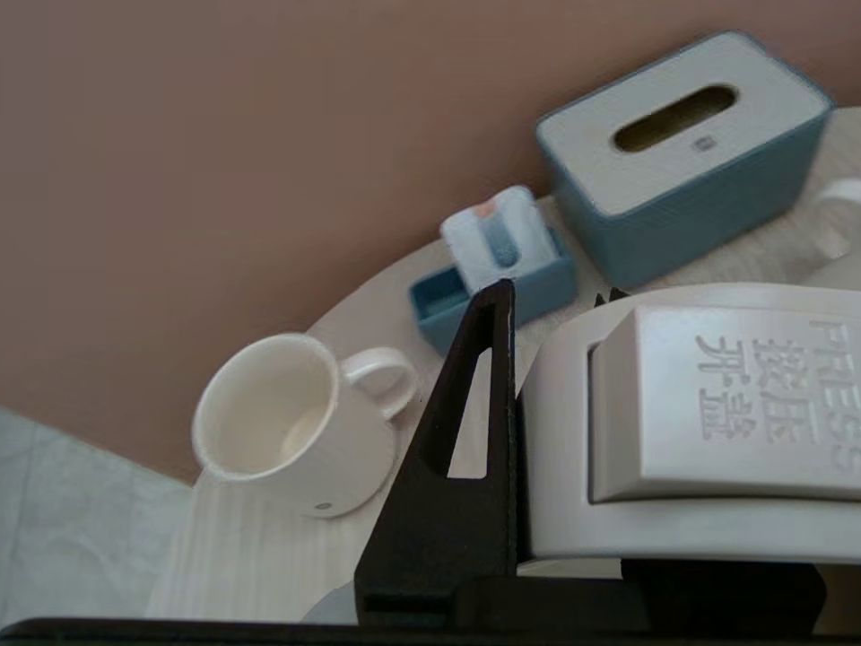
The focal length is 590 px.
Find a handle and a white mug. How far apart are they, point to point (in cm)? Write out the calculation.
Handle: at (374, 360), depth ≈ 36.2 cm
White mug: at (326, 465), depth ≈ 33.9 cm
Offset in the image plane ≈ 6.4 cm
Depth offset = 36.2 - 33.9 = 2.3 cm
Straight-line distance = √(offset in the image plane² + depth offset²) = √(6.4² + 2.3²) = 6.8 cm
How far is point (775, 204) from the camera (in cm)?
43.1
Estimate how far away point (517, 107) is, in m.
0.441
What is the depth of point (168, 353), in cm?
53.8
